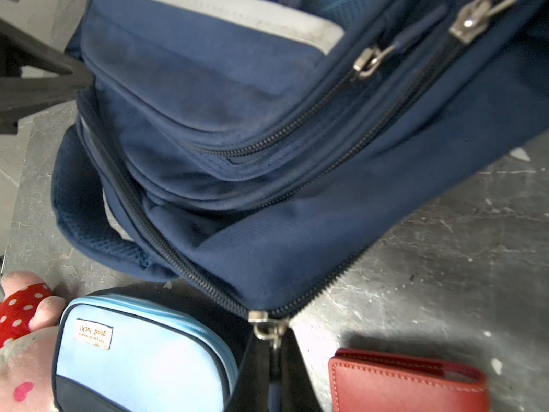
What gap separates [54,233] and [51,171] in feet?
0.343

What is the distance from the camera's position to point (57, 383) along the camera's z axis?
238 millimetres

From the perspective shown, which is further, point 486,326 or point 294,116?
point 486,326

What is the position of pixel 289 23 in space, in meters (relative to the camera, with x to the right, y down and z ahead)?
(0.007, -0.073, 0.099)

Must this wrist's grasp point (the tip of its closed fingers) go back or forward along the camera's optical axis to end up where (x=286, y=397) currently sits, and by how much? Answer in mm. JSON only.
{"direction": "back", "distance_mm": 34}

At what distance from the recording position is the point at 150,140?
0.141m

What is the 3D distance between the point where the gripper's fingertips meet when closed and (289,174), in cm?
6.5

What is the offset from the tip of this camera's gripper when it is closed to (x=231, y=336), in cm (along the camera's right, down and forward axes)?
(-3.1, 4.1, 7.9)

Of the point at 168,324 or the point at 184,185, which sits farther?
the point at 168,324

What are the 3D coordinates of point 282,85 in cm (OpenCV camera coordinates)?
(0.4, -4.8, 9.8)

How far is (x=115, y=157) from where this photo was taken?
148 mm

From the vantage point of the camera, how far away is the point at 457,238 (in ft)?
0.433

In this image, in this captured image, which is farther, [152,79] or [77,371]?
[77,371]

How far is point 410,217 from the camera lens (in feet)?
0.471

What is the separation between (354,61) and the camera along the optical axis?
86mm

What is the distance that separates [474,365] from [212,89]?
0.634 feet

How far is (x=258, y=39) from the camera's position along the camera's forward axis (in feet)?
0.338

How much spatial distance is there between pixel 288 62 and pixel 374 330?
15.2cm

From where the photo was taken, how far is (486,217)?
0.416 feet

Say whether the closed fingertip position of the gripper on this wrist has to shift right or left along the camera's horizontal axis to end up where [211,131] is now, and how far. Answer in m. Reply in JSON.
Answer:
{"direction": "left", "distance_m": 0.029}

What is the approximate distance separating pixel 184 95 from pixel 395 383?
18.1 cm

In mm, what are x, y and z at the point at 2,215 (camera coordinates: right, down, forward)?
(-623, 19, 530)

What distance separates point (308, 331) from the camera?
0.167 meters

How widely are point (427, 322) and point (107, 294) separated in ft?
0.911

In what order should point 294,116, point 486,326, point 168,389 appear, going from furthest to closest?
point 168,389 > point 486,326 > point 294,116

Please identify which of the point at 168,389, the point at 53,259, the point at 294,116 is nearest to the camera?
the point at 294,116

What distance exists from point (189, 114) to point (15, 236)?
1.921 feet
